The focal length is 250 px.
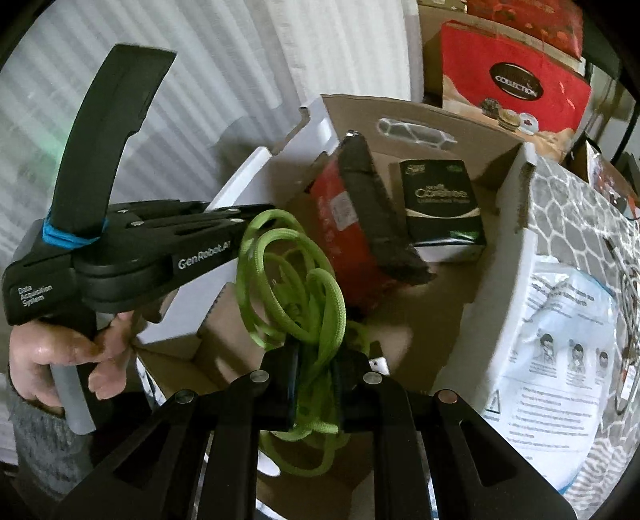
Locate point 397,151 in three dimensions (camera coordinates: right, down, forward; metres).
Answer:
(0.071, -0.099, 0.187)

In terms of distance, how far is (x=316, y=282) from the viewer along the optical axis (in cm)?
11.3

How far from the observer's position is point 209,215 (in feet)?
0.41

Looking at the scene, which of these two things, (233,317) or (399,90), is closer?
(233,317)

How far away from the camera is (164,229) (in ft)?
0.30

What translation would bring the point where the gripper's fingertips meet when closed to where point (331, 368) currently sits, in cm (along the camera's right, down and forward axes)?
(0.6, 0.6, -3.4)

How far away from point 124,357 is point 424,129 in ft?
0.84

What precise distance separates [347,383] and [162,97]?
1.237 feet

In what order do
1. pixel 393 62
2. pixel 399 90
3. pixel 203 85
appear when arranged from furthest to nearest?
pixel 399 90 > pixel 393 62 > pixel 203 85

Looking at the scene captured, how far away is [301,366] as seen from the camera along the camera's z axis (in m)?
0.10

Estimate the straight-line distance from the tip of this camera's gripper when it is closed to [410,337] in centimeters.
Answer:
5.9

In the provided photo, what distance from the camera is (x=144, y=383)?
18.3 cm

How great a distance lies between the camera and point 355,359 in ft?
0.30

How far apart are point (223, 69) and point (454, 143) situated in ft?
1.00

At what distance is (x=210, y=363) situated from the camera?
0.552ft

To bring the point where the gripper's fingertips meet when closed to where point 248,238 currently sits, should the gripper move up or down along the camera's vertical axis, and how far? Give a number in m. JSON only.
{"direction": "up", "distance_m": 0.050}

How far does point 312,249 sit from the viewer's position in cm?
12.3

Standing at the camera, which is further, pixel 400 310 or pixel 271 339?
pixel 400 310

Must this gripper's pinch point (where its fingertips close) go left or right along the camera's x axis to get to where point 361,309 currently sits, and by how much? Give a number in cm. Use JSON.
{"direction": "right", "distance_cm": 2.7}

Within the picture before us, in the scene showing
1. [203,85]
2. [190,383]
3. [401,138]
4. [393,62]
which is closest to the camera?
[190,383]

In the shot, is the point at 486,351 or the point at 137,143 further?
the point at 137,143

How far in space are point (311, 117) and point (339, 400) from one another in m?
0.20

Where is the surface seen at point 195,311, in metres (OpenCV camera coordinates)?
(-0.087, 0.034, 0.163)

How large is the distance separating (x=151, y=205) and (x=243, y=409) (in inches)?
5.57

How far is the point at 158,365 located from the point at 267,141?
1.227 feet

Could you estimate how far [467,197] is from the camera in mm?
132

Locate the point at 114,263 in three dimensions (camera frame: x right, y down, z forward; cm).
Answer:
(-6.6, -0.1, 6.1)
